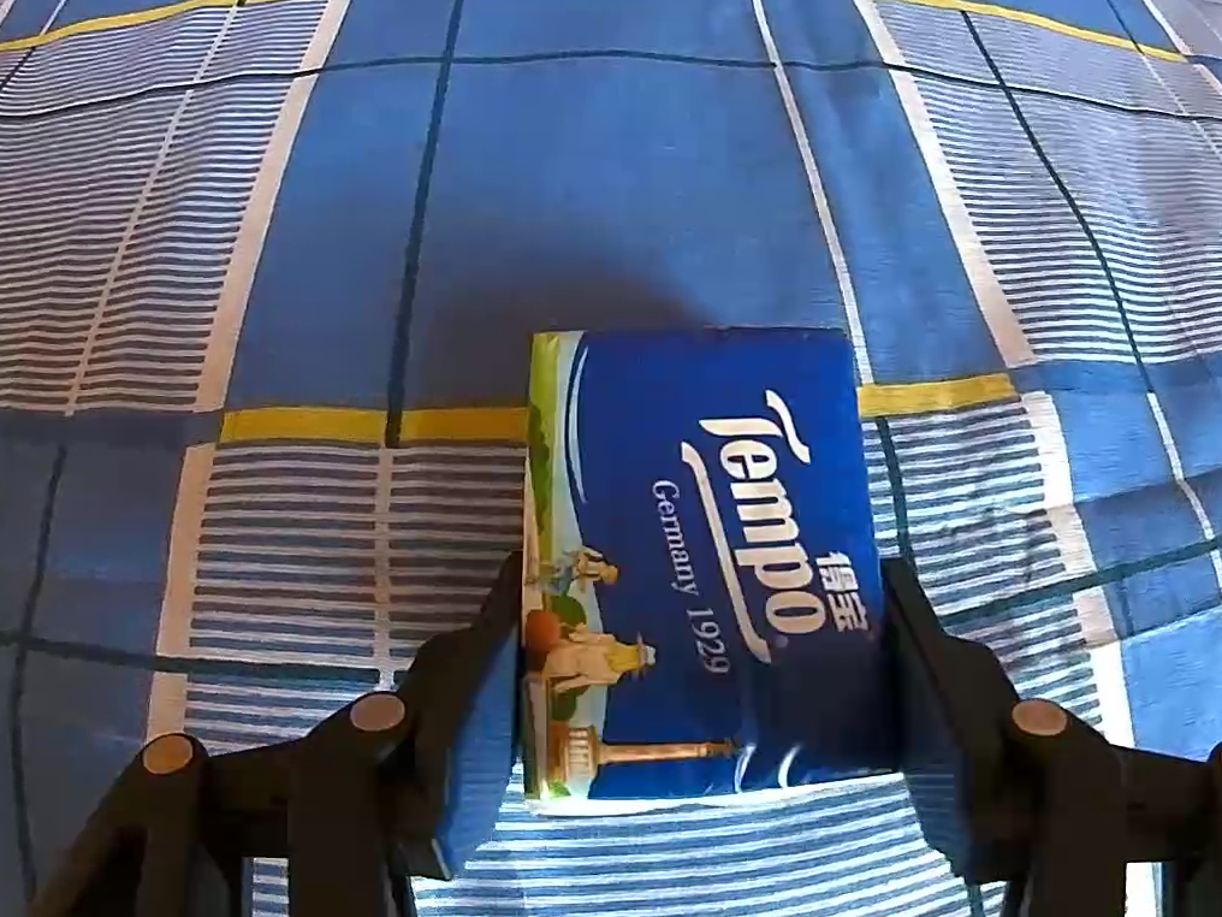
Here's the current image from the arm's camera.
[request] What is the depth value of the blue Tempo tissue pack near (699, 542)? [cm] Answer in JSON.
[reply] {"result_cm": 9.8}
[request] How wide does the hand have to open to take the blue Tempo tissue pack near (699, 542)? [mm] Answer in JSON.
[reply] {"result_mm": 49}
